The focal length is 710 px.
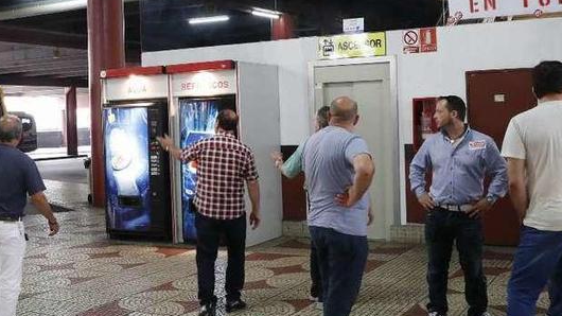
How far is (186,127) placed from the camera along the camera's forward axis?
28.9 feet

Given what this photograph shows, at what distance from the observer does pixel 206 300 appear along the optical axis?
18.3 ft

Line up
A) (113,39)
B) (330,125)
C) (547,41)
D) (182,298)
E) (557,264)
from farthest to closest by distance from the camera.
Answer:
(113,39) > (547,41) > (182,298) > (330,125) > (557,264)

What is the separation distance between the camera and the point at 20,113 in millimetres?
28219

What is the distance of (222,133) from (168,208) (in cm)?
349

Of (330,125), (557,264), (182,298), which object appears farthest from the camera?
(182,298)

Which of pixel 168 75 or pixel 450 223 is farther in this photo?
pixel 168 75

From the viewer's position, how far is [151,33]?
1296cm

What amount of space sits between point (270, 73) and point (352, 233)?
4.98 m

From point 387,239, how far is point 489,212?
1.38 metres

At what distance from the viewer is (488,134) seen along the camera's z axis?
774 cm

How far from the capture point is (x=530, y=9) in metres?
7.71

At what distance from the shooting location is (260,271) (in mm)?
7297

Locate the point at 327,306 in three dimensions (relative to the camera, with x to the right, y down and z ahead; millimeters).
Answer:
(275, 896, 4364)

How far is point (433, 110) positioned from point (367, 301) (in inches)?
117

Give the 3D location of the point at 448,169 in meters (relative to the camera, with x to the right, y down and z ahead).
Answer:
(1.17, 0.07, 5.08)

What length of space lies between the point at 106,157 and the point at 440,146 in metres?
5.25

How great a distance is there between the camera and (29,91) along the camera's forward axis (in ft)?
147

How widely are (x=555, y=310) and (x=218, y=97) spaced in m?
4.70

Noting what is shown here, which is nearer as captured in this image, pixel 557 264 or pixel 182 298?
pixel 557 264

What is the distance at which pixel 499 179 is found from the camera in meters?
4.90

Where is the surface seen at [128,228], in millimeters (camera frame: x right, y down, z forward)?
(-1992, 921, 9249)

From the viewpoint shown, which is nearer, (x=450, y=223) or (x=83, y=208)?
(x=450, y=223)
